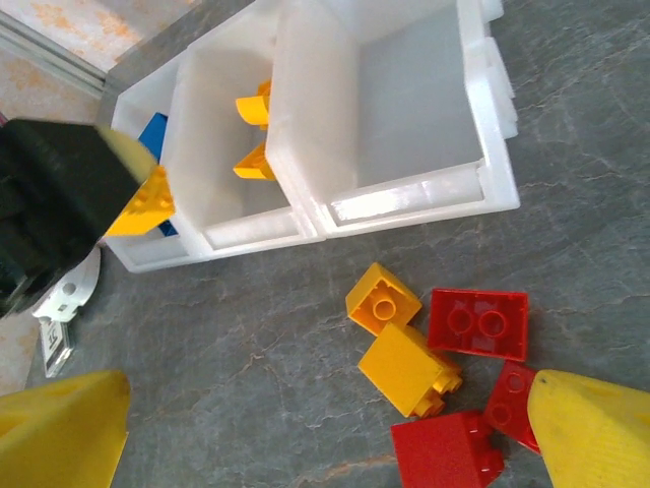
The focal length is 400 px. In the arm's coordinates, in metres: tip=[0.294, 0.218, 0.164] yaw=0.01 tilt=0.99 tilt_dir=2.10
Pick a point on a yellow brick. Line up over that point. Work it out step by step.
Yellow brick: at (409, 373)
Where the gripper would land: (492, 389)
Gap right in the image ≈ -0.036 m
Gap up in the image ≈ 0.008 m
Image right, in the arm's axes = (cos(yaw), sin(yaw)) = (cos(0.01), sin(0.01)) = (1.000, 0.010)
Image up, in the arm's axes = (-sin(yaw), cos(yaw)) = (-0.010, 1.000)
Move = gap right × image right + gap up × image up = -0.036 × (1.000, 0.010) + 0.008 × (-0.010, 1.000) = (-0.036, 0.008) m
Goal = tip + move = (0.294, 0.218) + (-0.036, 0.008) = (0.258, 0.226) m
Distance to move = √((-0.036)² + 0.008²) = 0.037 m
Already lined up (within 0.02 m)? 0.037 ≥ 0.02, so no
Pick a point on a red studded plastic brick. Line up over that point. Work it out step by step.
Red studded plastic brick: at (472, 322)
Where the gripper would land: (492, 389)
Gap right in the image ≈ -0.004 m
Gap up in the image ≈ 0.032 m
Image right, in the arm's axes = (cos(yaw), sin(yaw)) = (cos(0.01), sin(0.01)) = (1.000, 0.010)
Image up, in the arm's axes = (-sin(yaw), cos(yaw)) = (-0.010, 1.000)
Move = gap right × image right + gap up × image up = -0.004 × (1.000, 0.010) + 0.032 × (-0.010, 1.000) = (-0.004, 0.032) m
Goal = tip + move = (0.294, 0.218) + (-0.004, 0.032) = (0.290, 0.250) m
Distance to move = √((-0.004)² + 0.032²) = 0.032 m
Already lined up (within 0.02 m)? 0.032 ≥ 0.02, so no
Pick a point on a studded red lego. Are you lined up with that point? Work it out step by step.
Studded red lego: at (445, 451)
Where the gripper would land: (492, 389)
Gap right in the image ≈ -0.021 m
Gap up in the image ≈ -0.027 m
Image right, in the arm's axes = (cos(yaw), sin(yaw)) = (cos(0.01), sin(0.01)) = (1.000, 0.010)
Image up, in the arm's axes = (-sin(yaw), cos(yaw)) = (-0.010, 1.000)
Move = gap right × image right + gap up × image up = -0.021 × (1.000, 0.010) + (-0.027) × (-0.010, 1.000) = (-0.021, -0.027) m
Goal = tip + move = (0.294, 0.218) + (-0.021, -0.027) = (0.273, 0.191) m
Distance to move = √((-0.021)² + (-0.027)²) = 0.034 m
Lined up (within 0.02 m)? 0.034 ≥ 0.02, so no
